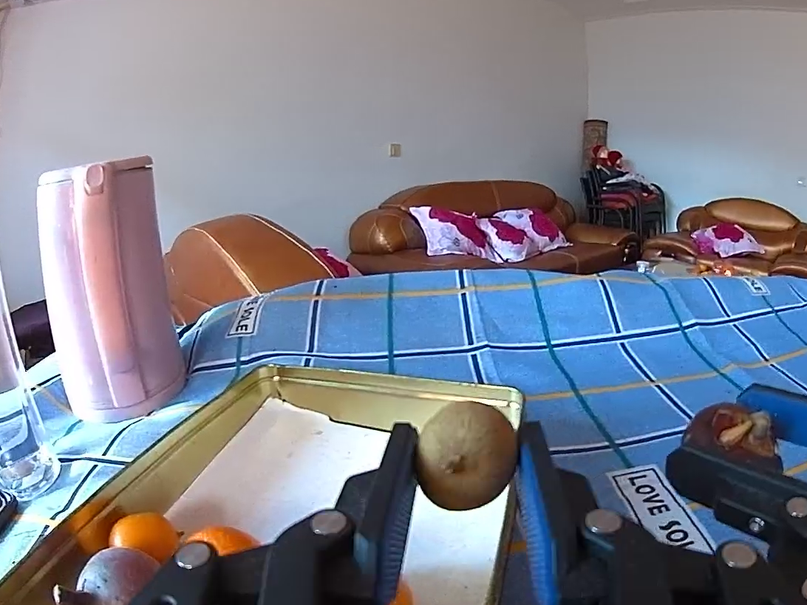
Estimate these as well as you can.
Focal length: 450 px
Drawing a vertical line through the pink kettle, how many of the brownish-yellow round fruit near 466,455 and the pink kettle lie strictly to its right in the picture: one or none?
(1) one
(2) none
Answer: (1) one
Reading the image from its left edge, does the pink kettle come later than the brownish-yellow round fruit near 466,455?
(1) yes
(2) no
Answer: (2) no
